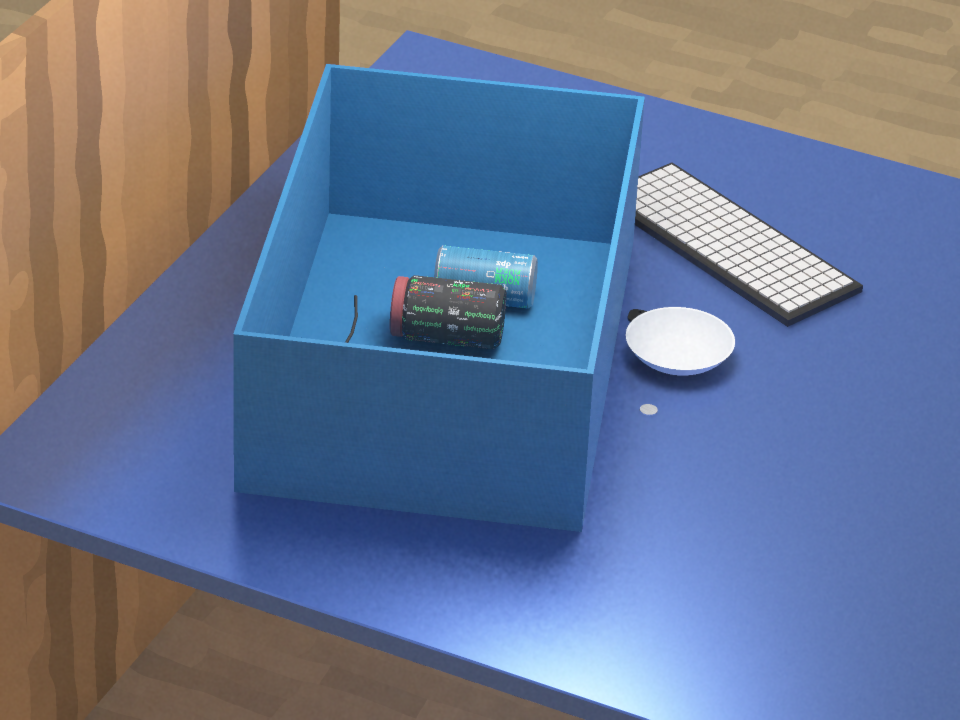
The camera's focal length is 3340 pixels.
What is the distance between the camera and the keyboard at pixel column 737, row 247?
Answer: That's 4.24m.
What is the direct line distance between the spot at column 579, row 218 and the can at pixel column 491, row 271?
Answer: Looks like 0.20m.
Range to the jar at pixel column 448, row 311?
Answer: Close to 4.01m.
